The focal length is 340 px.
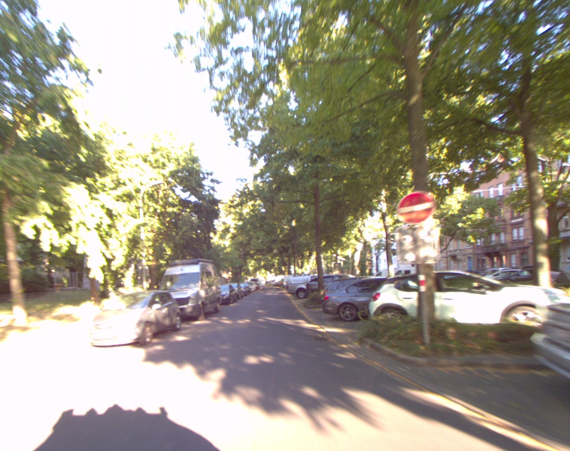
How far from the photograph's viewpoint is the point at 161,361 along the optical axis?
682 cm

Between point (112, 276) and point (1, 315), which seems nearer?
point (1, 315)

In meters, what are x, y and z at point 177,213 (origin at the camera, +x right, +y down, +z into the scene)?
(-8.08, -0.98, 24.98)

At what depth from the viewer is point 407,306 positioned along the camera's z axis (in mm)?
9066

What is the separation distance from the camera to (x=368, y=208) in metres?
22.8

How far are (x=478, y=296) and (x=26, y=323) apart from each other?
13122 mm

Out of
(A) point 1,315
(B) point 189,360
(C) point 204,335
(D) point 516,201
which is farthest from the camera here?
(D) point 516,201

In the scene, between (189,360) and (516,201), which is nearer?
(189,360)

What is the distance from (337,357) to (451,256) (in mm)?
69554

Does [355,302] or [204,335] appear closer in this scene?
[204,335]

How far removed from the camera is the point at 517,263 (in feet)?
184

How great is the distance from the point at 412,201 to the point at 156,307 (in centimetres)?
803

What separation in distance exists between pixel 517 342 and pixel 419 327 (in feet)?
4.69

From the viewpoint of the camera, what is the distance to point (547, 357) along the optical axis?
451 cm

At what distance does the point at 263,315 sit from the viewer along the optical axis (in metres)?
16.3

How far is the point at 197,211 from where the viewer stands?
2280 centimetres

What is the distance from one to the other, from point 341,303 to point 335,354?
447cm

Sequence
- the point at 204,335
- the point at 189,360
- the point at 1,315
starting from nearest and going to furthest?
the point at 189,360, the point at 204,335, the point at 1,315

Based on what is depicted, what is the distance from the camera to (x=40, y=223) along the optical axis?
327 inches

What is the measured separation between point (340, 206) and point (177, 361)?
17.7 metres

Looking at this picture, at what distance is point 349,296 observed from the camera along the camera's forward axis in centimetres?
1221

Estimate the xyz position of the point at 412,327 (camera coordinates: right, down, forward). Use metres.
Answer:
(2.46, 2.04, 7.27)

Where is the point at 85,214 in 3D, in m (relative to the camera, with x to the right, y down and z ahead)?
(-7.32, -0.54, 11.65)
